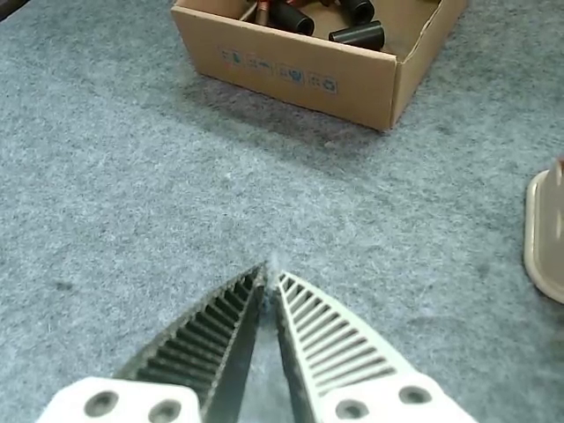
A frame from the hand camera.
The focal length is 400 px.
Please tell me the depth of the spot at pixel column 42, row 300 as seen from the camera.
0.211 metres, roughly.

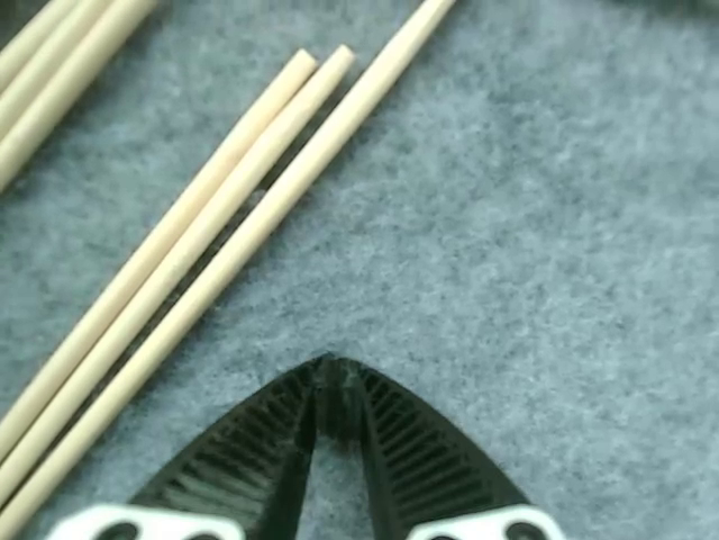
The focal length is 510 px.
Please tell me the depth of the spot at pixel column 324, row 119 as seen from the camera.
0.108 metres, roughly.

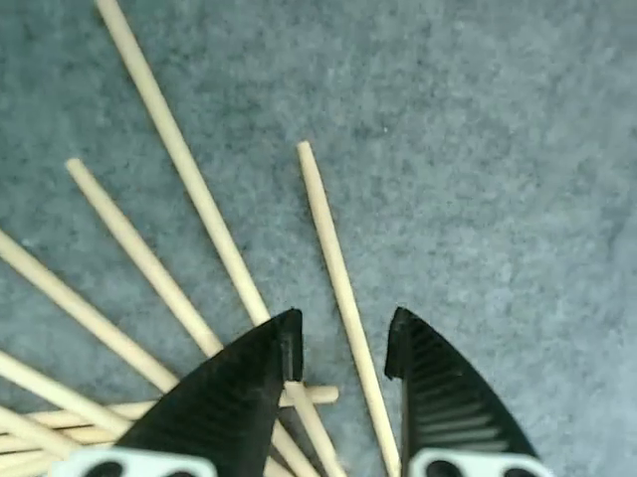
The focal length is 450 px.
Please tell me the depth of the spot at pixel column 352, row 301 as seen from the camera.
0.151 metres, roughly.

